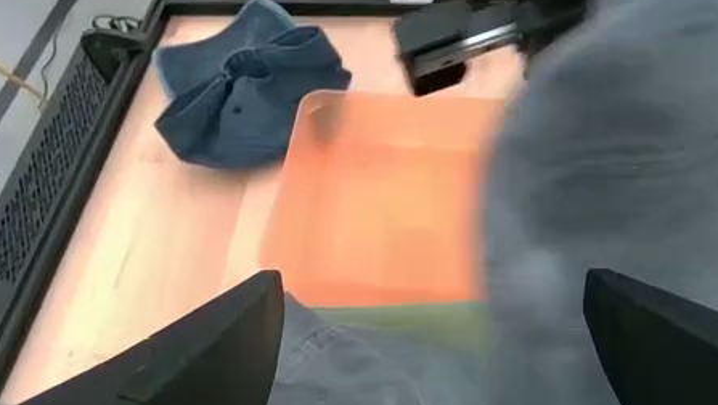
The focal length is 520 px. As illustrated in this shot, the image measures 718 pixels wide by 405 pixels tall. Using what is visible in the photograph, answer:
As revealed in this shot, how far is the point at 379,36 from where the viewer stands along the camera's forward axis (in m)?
0.61

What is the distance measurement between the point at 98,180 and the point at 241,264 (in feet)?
0.62

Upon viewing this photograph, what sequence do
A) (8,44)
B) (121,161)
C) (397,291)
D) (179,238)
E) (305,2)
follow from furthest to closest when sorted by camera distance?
(8,44) → (305,2) → (121,161) → (179,238) → (397,291)

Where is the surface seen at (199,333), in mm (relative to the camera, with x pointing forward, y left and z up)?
(78, 23, -19)

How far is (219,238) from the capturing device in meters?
0.49

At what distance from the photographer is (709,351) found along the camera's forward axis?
69 millimetres

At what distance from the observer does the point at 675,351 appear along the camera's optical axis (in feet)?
0.25

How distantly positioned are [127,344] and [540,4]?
0.41m

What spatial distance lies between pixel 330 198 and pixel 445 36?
298 mm

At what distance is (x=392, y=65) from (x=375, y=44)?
1.58 inches

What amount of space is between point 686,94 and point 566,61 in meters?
0.03

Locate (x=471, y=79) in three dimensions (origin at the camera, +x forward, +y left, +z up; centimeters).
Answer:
(55.7, -12.2, 13.3)

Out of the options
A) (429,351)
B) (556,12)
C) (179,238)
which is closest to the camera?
(556,12)

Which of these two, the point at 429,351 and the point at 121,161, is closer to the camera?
the point at 429,351

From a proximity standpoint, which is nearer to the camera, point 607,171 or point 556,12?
point 607,171

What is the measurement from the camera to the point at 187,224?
500mm

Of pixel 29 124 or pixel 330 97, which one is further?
pixel 29 124

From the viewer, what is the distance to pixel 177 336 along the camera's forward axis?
77 mm

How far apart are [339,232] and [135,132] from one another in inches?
10.20

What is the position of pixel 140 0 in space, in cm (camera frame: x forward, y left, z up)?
(208.1, 86.7, 80.3)

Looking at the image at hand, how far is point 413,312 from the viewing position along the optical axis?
365 millimetres

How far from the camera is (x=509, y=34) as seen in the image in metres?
0.23

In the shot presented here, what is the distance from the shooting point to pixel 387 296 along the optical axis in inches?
16.09
